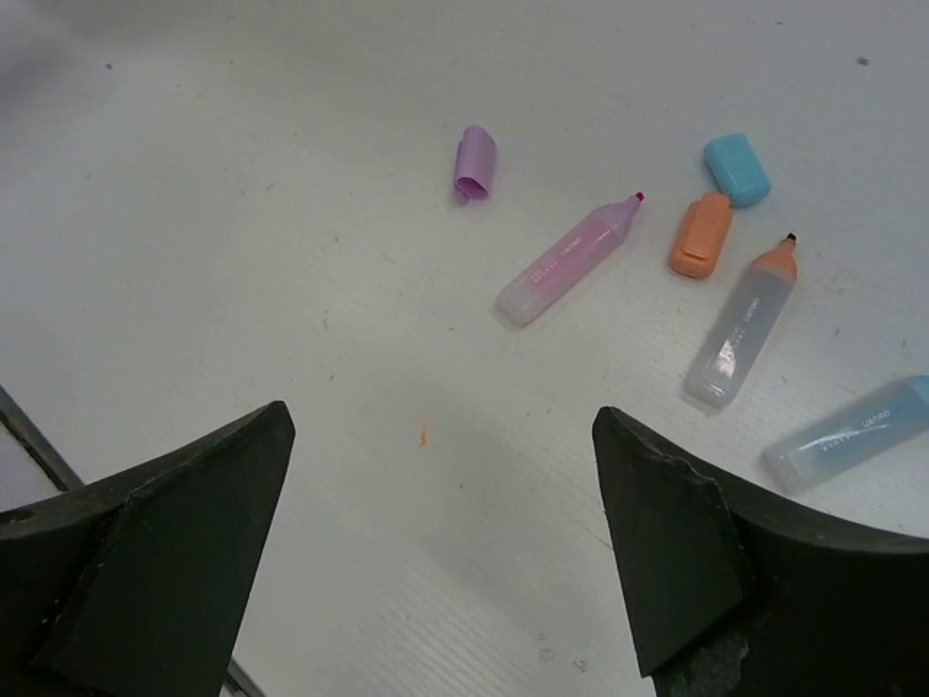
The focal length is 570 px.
To line up with the purple cap, the gripper must shift right.
To be in line with the blue marker near (891, 414), the fingertips should slide 20.2 cm right.
Along where the gripper points, the separation between its tips and the purple cap is 21.4 cm.
Depth-wise, along the approach, the blue marker near (891, 414) lies in front of the fingers by 6.3 cm.
